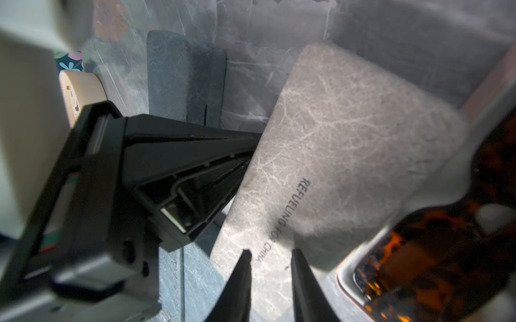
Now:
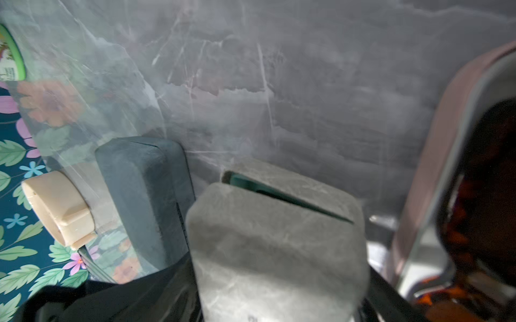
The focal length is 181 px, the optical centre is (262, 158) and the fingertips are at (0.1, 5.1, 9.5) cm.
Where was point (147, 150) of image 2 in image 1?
[197, 40]
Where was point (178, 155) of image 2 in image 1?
[221, 60]
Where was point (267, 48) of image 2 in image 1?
out of view
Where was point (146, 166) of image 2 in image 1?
[195, 50]
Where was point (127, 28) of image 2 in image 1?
out of view
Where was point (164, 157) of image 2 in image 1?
[211, 53]
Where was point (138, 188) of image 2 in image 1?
[180, 71]
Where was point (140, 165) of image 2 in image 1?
[191, 46]
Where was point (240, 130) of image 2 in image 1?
[290, 41]
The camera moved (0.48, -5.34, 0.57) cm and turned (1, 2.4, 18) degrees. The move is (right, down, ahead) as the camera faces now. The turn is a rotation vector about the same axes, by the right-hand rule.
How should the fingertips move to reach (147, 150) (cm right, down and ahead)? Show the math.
Match in image 1: (197, 40)
Lens distortion: small, but non-square pixels can throw off triangulation
Depth ≈ 12.3 cm
Right of the camera = (x - centre x) · depth / focal length = (147 - 262) · 12.3 / 181 = -7.8 cm
Down from the camera = (y - centre y) · depth / focal length = (150 - 158) · 12.3 / 181 = -0.5 cm
From the fingertips = (right, down, depth) - fingertips = (-7.8, -0.5, 12.3) - (0.1, 5.1, 9.5) = (-7.9, -5.6, 2.8) cm
If I closed now, would that point be between the fingertips? no
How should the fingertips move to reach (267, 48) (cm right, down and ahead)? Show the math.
Match in image 1: out of view, so can't triangulate
Depth ≈ 9.0 cm
Right of the camera ≈ 0.2 cm
Down from the camera ≈ -5.1 cm
From the fingertips = (right, down, depth) - fingertips = (0.2, -5.1, 9.0) - (0.1, 5.1, 9.5) = (0.1, -10.2, -0.5) cm
If I closed now, would that point be between the fingertips? no
